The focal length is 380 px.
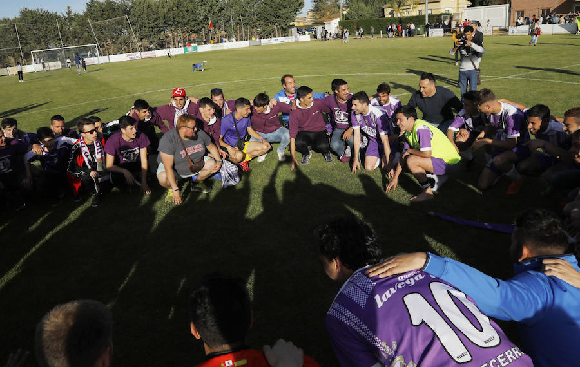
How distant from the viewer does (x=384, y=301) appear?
229cm

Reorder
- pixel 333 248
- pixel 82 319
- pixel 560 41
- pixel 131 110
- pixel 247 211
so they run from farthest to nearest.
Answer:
pixel 560 41, pixel 131 110, pixel 247 211, pixel 333 248, pixel 82 319

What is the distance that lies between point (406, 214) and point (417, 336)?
4.04m

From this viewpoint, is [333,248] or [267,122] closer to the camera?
[333,248]

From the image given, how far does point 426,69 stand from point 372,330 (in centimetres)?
2053

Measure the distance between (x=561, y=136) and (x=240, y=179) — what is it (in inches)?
227

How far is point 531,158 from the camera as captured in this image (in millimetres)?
6387

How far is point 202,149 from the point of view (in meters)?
7.39

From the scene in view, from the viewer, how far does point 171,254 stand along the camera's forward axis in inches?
215

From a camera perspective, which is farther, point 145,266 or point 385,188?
point 385,188

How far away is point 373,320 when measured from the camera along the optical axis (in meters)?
2.27

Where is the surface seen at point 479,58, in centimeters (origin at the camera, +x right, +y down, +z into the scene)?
(616, -405, 1219)

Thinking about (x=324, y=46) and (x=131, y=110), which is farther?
(x=324, y=46)

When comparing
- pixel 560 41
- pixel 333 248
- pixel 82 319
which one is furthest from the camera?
pixel 560 41

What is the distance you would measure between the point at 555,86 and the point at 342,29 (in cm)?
5239

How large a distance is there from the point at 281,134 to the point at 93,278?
18.0 ft

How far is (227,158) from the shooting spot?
29.0 ft

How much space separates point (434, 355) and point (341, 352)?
73 cm

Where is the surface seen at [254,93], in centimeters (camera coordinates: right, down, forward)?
(-163, -410, 1712)

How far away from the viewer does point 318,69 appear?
23.7m

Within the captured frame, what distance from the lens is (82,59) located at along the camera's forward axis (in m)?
39.8

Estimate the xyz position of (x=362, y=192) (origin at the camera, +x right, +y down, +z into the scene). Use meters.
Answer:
(1.34, 0.16, 6.92)

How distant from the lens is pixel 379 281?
2.41 metres
